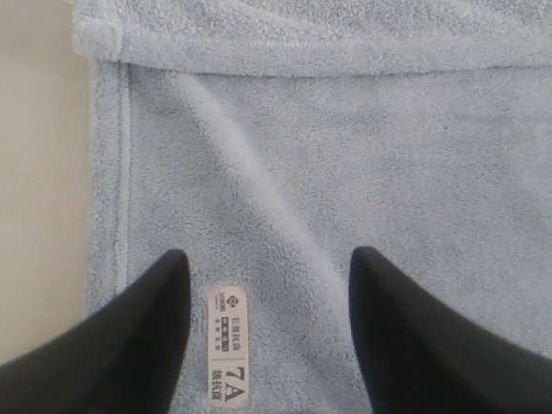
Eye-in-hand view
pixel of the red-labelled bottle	No red-labelled bottle in this image.
white care label (x, y)	(229,347)
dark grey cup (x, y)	Can't see any dark grey cup.
viewer distance to the towel seen at (369,161) (centimetres)	26.9
